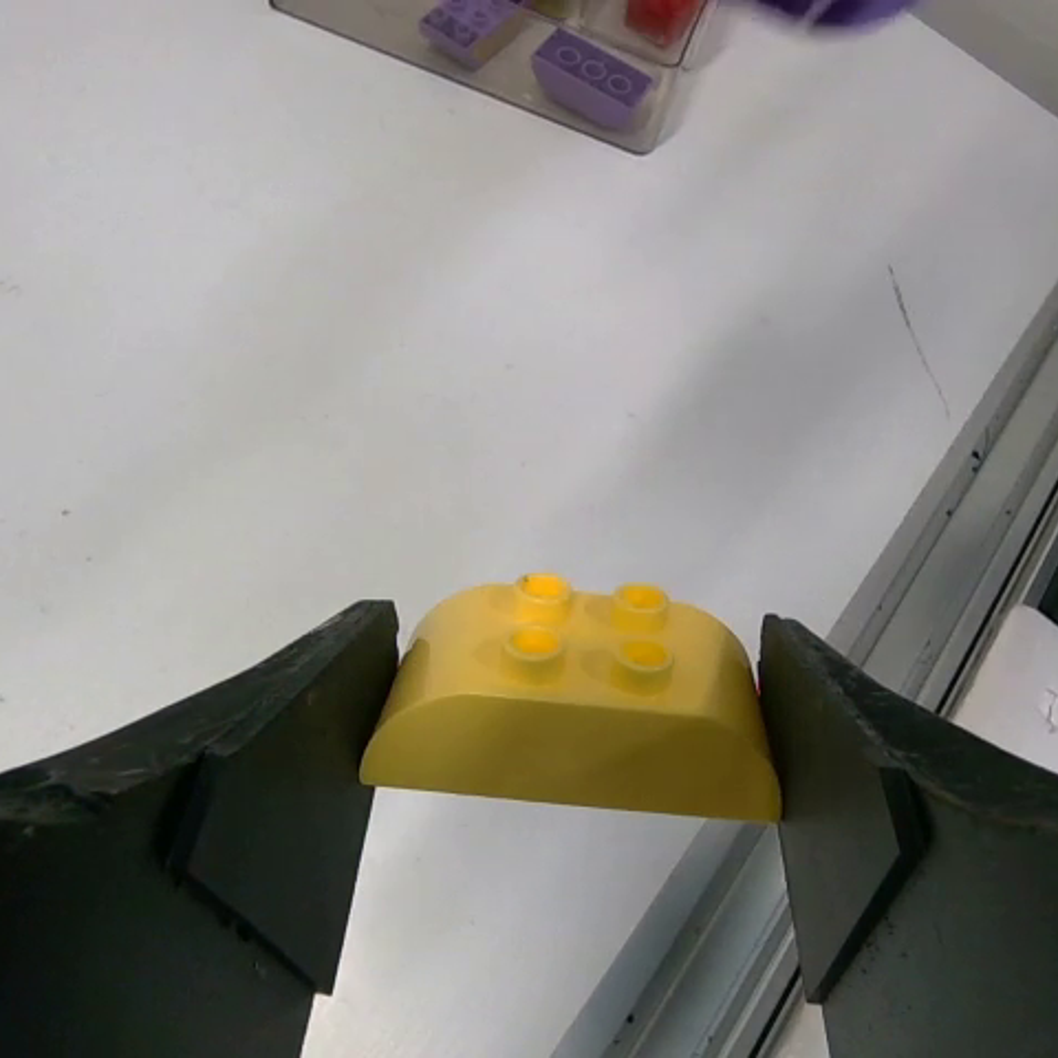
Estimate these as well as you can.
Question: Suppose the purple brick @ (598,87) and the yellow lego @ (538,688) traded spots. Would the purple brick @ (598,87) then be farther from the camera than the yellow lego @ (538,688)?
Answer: no

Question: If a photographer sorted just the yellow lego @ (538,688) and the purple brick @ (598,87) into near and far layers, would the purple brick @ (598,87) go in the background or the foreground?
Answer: the background

